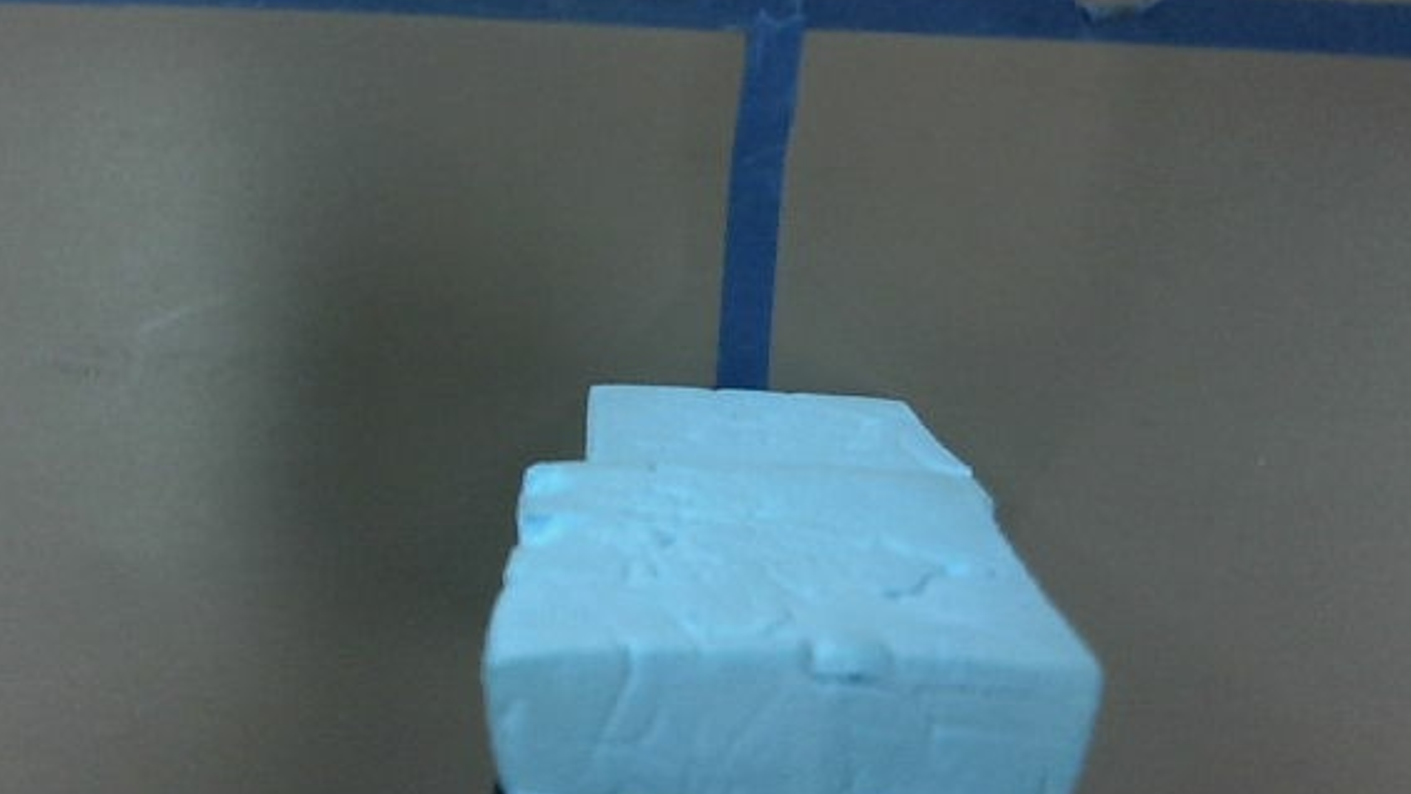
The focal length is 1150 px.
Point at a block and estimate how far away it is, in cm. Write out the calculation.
Location: (792, 705)
Opposite edges: (486, 665), (1096, 665)
Size in the image = 1096 − 486 = 610 px
Actual size ≈ 6.2 cm
Distance = focal length × actual size ÷ size in the image = 1150 × 6.2 ÷ 610 = 11.7 cm
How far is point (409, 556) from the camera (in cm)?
22.9
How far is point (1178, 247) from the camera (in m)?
0.219
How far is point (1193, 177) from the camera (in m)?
0.217
